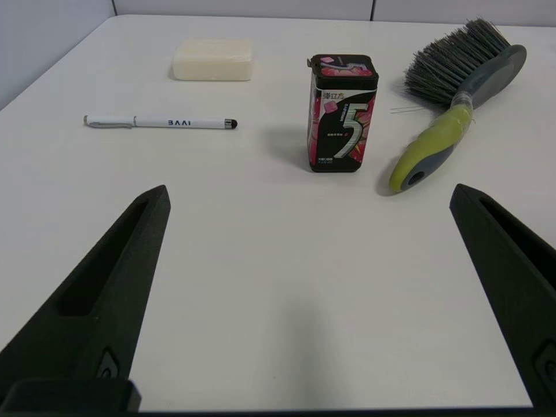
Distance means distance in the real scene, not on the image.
Going straight from pixel (404,305) to pixel (39,256) covers 0.220m.
The z-distance from the camera to pixel (332,343) is 0.189m.
Measured from the camera, pixel (167,141) is 0.330m away.
Checking pixel (302,118) against pixel (192,273), the one with less depth is pixel (192,273).
Measured from the camera, pixel (404,305) is 0.205m away.
From pixel (167,141) to pixel (192,273) it is 0.152m.
